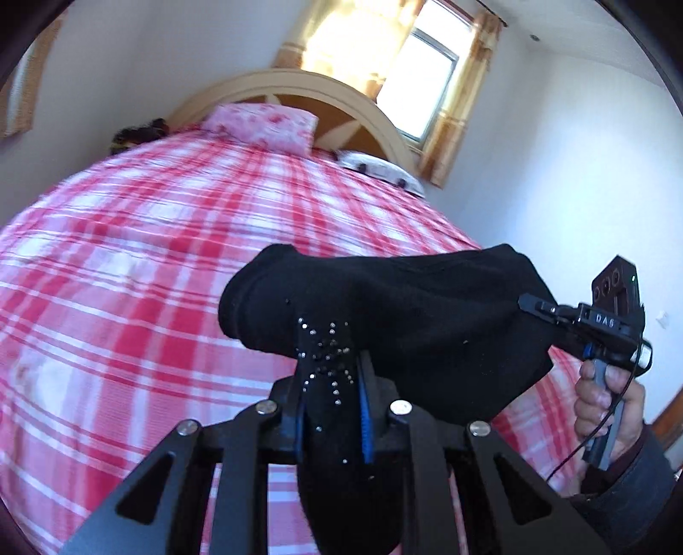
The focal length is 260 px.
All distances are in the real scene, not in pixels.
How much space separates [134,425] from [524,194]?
2.338m

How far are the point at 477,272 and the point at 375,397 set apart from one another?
6.47 inches

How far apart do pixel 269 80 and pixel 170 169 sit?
4.048ft

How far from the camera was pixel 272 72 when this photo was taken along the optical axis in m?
1.164

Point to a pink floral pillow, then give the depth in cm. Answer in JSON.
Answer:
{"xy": [265, 124], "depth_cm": 100.7}

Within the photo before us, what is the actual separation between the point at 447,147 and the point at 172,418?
212.5 centimetres

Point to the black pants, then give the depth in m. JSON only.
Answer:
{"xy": [406, 316], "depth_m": 0.142}

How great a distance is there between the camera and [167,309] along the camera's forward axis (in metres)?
0.206

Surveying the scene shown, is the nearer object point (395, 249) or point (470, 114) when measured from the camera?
point (395, 249)

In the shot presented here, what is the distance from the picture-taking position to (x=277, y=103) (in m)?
1.302

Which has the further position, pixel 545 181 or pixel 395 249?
pixel 545 181

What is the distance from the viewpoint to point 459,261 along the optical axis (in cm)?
19.8

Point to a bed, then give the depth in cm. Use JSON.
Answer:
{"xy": [128, 265], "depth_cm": 22.2}

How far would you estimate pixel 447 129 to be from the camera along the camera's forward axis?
1.578 metres

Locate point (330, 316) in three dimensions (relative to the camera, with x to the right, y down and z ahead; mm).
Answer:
(-1, 11, 116)

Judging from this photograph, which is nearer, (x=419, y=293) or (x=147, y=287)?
(x=419, y=293)

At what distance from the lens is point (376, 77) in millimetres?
1306

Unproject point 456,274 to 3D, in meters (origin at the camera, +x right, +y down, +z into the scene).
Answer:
(0.095, -0.013, 0.186)

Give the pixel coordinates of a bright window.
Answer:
(423, 81)

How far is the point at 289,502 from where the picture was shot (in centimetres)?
12.1

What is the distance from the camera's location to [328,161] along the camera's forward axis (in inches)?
50.23
